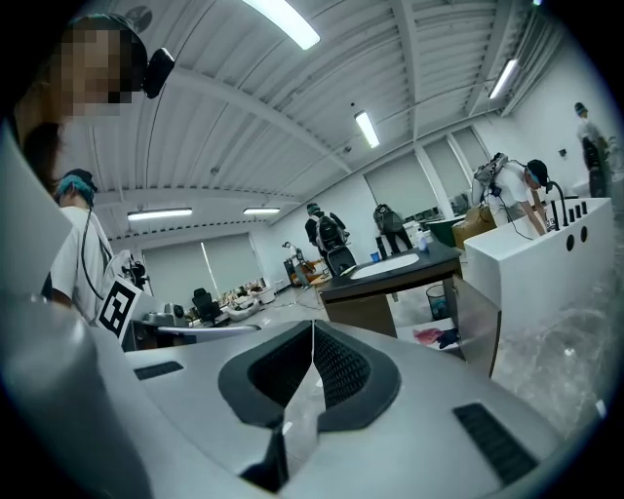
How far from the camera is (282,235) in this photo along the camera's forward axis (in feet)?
18.53

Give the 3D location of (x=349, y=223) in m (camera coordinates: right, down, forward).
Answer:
(1.081, -0.767, 4.315)

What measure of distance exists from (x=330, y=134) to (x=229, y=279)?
4725mm

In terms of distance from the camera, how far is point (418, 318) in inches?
47.63

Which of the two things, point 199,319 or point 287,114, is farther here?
point 199,319

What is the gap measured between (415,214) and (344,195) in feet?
6.92

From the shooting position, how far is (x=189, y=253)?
3501 millimetres

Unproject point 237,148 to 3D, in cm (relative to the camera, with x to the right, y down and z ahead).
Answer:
(-117.1, -154.6, 184.7)

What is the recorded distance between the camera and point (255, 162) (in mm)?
2343

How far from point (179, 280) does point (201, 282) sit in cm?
60.8

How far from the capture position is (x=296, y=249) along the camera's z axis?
428.4 centimetres

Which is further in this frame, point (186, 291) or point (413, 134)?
point (186, 291)

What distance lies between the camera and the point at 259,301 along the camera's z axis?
4334mm

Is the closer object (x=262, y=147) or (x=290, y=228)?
(x=262, y=147)

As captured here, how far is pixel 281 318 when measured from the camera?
2873 mm

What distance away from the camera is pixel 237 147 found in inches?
71.77

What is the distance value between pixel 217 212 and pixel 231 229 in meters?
1.10

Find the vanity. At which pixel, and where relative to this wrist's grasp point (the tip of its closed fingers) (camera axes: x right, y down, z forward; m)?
(385, 287), offset (0.375, 0.146, 0.588)
